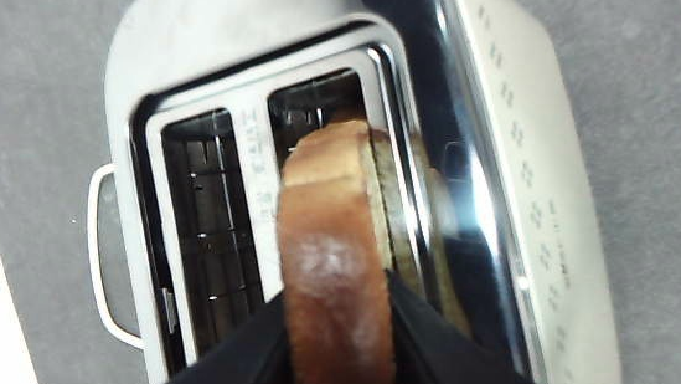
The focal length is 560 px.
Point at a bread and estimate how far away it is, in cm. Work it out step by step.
Location: (331, 220)
Edges: (285, 304), (387, 294)
Span in the image = √((387 - 285)² + (304 - 294)²) = 102 px
Actual span ≈ 1.7 cm
Distance from the camera = focal length · actual span / span in the image = 560 · 1.7 / 102 = 9.3 cm
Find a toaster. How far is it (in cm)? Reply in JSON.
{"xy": [326, 11], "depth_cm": 17.2}
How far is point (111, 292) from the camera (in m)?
0.510
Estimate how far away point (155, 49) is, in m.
0.211
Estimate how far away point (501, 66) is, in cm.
18.7
